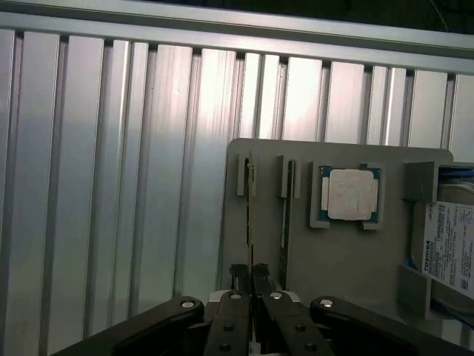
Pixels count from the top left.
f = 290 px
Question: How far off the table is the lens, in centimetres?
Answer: 26.3 cm

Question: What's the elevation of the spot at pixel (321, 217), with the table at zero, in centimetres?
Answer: 1.8 cm

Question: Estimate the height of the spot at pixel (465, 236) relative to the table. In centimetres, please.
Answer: 7.1 cm

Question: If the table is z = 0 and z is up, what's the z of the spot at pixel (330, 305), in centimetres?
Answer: 16.3 cm

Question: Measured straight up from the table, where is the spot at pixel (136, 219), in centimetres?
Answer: 0.0 cm

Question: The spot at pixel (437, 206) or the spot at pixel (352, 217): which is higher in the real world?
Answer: the spot at pixel (437, 206)

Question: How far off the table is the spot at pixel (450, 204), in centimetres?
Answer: 5.7 cm

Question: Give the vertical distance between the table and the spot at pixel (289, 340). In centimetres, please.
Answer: 18.5 cm

